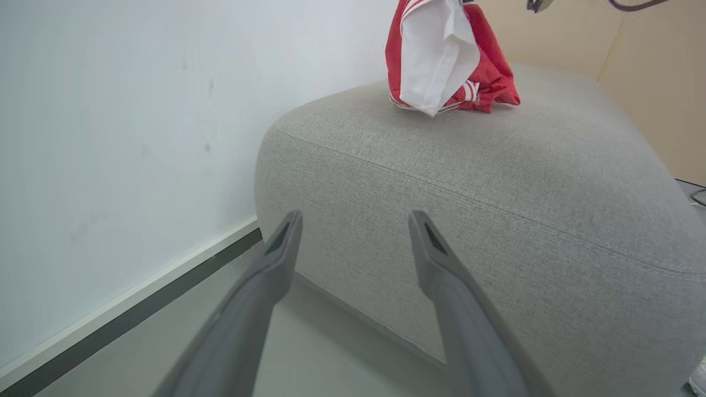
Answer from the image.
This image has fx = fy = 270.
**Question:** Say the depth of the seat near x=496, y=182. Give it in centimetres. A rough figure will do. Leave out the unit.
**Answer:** 26

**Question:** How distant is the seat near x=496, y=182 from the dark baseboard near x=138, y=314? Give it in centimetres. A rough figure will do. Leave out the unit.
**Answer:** 57

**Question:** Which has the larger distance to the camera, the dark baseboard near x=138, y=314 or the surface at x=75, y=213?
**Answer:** dark baseboard near x=138, y=314

